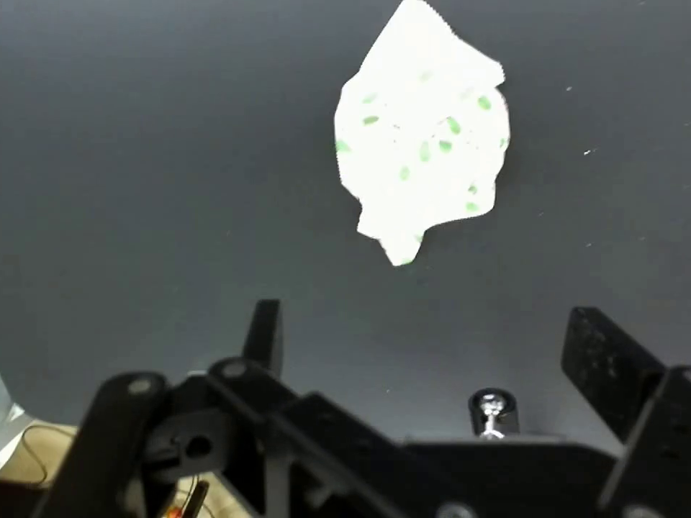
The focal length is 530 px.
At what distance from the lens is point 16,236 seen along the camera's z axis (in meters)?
0.598

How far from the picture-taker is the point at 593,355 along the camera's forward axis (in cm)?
14.7

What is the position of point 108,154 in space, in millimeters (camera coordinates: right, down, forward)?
(-241, -107, 530)

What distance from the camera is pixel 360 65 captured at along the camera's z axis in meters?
0.455

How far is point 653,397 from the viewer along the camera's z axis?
10.4cm

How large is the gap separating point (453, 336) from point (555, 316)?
0.107 metres

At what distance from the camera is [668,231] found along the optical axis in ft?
1.626

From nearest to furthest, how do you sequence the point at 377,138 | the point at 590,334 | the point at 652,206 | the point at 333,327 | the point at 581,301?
the point at 590,334 → the point at 377,138 → the point at 652,206 → the point at 581,301 → the point at 333,327

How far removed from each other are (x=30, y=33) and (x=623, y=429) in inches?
21.95

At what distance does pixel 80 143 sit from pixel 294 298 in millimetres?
273

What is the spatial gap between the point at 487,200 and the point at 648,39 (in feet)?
0.561

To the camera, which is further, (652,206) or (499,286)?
(499,286)

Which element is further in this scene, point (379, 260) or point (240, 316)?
point (240, 316)

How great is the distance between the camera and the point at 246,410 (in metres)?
0.101

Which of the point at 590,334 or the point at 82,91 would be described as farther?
the point at 82,91

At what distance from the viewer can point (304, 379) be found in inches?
25.65

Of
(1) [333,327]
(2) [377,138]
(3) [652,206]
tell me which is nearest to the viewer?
(2) [377,138]

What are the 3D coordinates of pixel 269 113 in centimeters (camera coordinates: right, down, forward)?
(-7.1, -13.5, 48.7)

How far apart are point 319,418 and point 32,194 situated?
591 millimetres

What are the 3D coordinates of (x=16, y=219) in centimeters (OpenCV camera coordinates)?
(-37.3, -4.5, 58.7)

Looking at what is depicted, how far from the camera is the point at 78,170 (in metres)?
0.544

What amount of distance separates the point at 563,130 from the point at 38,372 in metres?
0.715

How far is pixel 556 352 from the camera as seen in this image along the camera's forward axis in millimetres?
581
